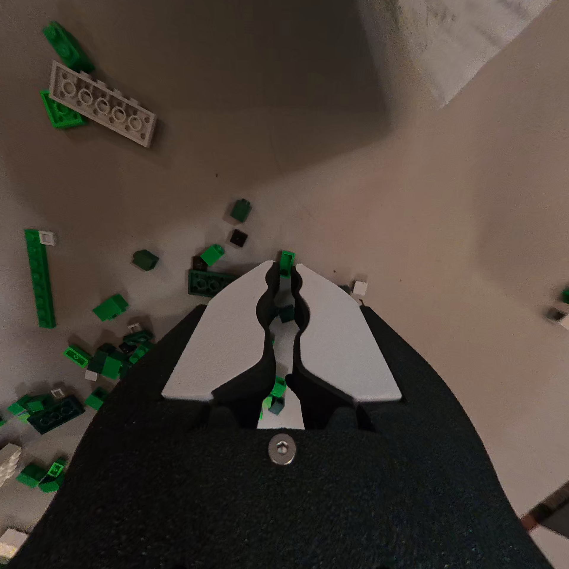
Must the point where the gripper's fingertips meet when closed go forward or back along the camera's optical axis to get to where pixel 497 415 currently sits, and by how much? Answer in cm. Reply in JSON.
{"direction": "forward", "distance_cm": 3.4}

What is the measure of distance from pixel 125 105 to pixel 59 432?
0.238 metres

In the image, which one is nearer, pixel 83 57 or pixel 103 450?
pixel 103 450

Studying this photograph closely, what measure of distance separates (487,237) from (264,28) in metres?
0.161

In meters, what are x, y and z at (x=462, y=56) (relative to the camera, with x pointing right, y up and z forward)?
(0.048, 0.061, 0.064)

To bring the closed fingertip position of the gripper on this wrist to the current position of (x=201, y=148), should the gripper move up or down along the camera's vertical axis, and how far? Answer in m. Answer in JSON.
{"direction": "up", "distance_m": 0.063}

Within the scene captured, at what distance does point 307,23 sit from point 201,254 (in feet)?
0.405

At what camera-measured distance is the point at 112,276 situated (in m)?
0.151

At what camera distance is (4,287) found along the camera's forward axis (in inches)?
6.04

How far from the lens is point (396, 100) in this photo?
0.397 ft

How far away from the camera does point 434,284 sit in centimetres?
14.9

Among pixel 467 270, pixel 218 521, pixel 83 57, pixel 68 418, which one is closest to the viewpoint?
pixel 218 521

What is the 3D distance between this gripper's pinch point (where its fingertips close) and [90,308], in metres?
0.131

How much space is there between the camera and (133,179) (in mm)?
134

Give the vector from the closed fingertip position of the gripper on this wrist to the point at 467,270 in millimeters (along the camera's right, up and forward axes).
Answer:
(112, -1, 3)

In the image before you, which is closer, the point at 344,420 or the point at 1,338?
the point at 344,420

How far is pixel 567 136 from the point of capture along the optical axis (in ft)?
0.407

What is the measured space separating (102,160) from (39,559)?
0.158 metres

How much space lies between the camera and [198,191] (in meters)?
0.135

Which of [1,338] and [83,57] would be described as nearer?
[83,57]

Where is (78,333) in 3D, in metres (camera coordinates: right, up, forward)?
(-0.140, -0.034, 0.163)

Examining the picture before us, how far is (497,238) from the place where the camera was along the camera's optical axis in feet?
0.459

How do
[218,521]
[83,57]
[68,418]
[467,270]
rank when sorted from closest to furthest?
[218,521] < [83,57] < [467,270] < [68,418]

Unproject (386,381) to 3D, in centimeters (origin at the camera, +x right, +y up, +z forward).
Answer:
(2.9, -2.7, 6.7)

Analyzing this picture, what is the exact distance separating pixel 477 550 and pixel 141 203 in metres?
0.175

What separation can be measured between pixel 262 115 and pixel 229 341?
11.6 centimetres

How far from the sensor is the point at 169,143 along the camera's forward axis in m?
0.128
